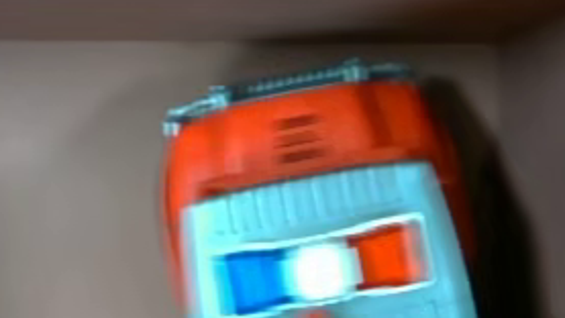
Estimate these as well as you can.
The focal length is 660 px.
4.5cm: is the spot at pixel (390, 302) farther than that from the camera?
Yes
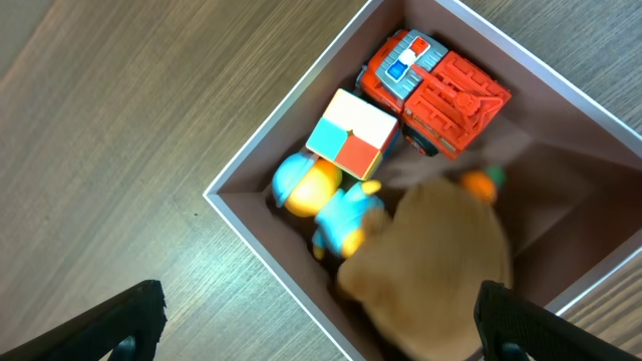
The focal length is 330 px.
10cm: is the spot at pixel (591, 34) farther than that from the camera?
Yes
